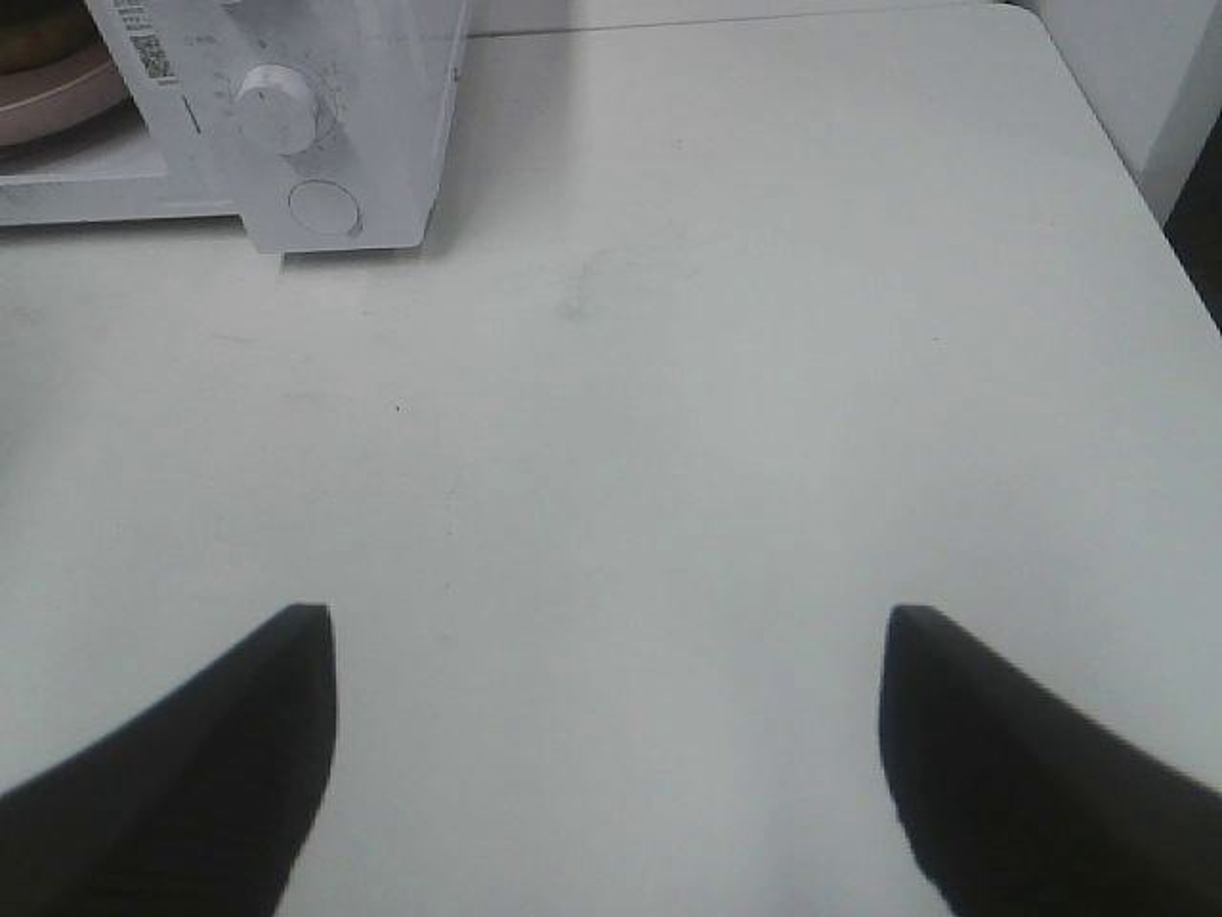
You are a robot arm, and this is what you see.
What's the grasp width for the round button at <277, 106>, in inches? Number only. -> 1.5
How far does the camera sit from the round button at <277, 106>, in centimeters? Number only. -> 43.3
